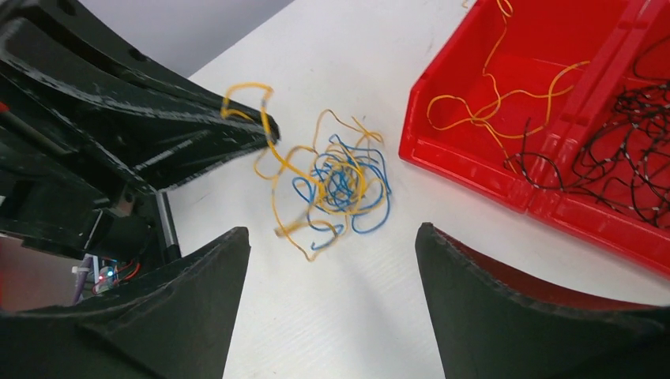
Input: Work out which of the spot at pixel (x=115, y=113) and the spot at pixel (x=635, y=234) is closer to the camera.
Output: the spot at pixel (x=115, y=113)
Input: So which is further, the spot at pixel (x=161, y=154) or the spot at pixel (x=545, y=121)?
Output: the spot at pixel (x=545, y=121)
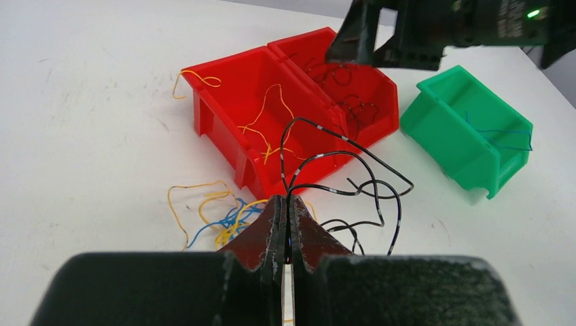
Input: Work out which of the spot at pixel (x=99, y=99) and the spot at pixel (x=127, y=26) is closer to the camera.
Output: the spot at pixel (x=99, y=99)
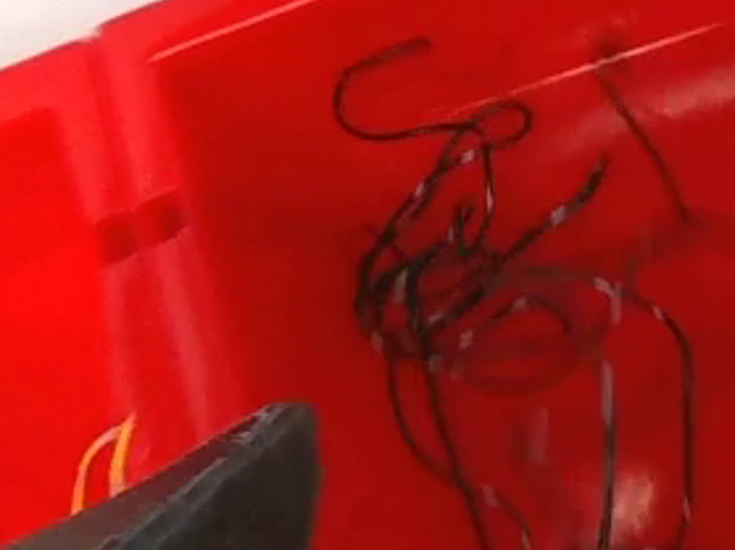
Input: Work out which of the spot at pixel (x=507, y=27) and the spot at pixel (x=583, y=151) is closer to the camera.
Output: the spot at pixel (x=507, y=27)
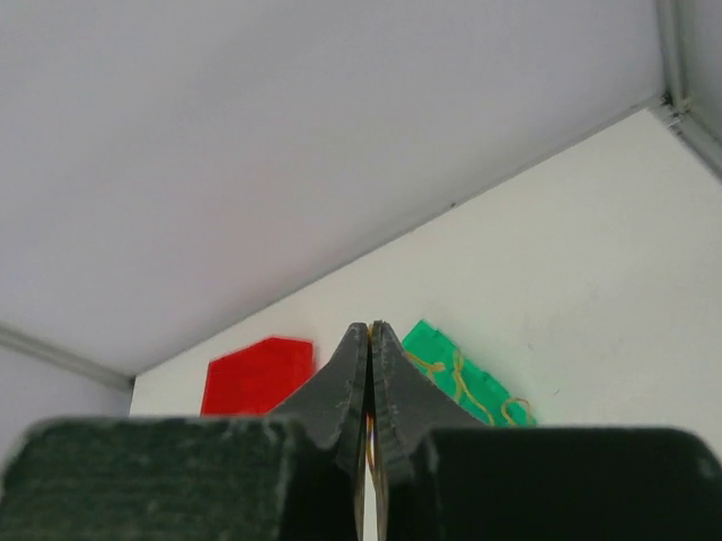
Input: Work out which of the spot at pixel (x=95, y=367) and the spot at pixel (x=388, y=282) is closer to the camera.
Output: the spot at pixel (x=388, y=282)
